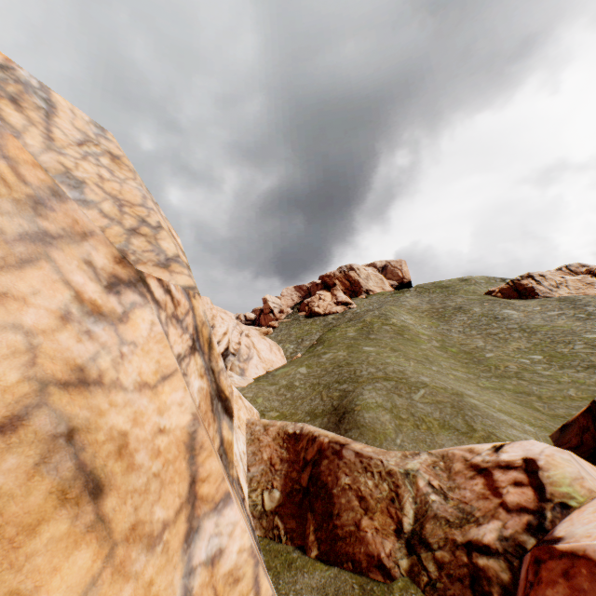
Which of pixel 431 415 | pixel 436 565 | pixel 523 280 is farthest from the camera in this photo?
pixel 523 280

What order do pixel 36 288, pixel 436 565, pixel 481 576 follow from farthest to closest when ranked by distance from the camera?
pixel 436 565 → pixel 481 576 → pixel 36 288

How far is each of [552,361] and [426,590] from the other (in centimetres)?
2523

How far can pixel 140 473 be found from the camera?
3.50 metres

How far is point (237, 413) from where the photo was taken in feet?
47.9

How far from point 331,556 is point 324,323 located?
57.4m

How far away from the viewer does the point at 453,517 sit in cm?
788

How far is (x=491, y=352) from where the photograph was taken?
28938 millimetres

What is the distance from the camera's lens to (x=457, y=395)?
51.6 ft

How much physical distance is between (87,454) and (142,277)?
2660 millimetres

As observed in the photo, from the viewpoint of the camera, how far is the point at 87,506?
111 inches

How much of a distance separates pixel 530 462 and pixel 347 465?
519 centimetres

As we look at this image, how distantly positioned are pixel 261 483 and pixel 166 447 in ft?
31.3

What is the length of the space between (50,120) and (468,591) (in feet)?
45.0

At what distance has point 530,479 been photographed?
766 cm

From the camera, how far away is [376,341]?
1199 inches

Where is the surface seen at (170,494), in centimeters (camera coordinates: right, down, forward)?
(-165, 254, 387)

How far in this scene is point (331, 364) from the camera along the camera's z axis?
23.9 metres

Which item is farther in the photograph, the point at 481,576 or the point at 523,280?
the point at 523,280

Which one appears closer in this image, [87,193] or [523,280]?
[87,193]

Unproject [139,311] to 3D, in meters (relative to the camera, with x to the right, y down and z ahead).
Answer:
(-2.36, 0.20, 4.42)

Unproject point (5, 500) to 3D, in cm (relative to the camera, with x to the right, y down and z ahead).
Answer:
(-231, 159, 235)

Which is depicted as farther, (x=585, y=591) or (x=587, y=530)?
(x=587, y=530)
